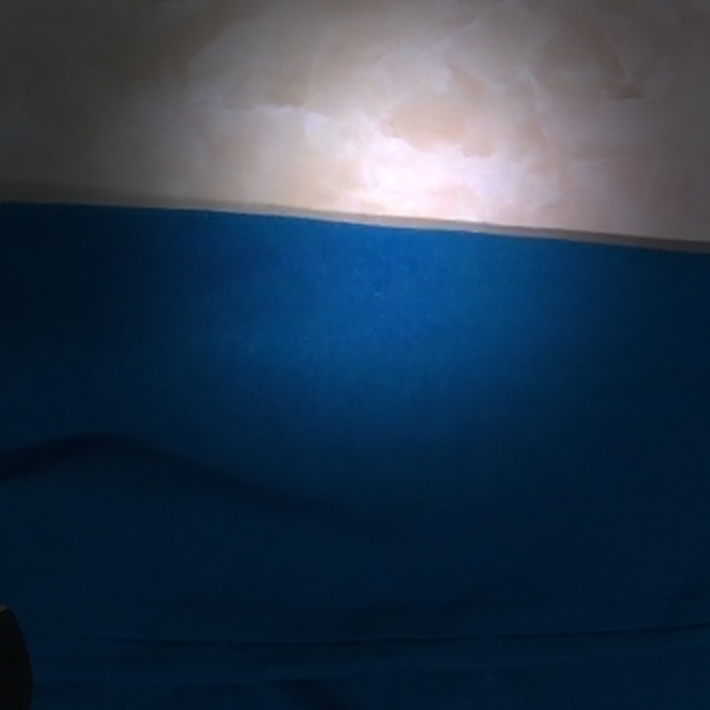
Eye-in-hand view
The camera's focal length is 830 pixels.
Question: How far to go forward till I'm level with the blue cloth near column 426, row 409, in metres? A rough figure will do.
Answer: 0.13m

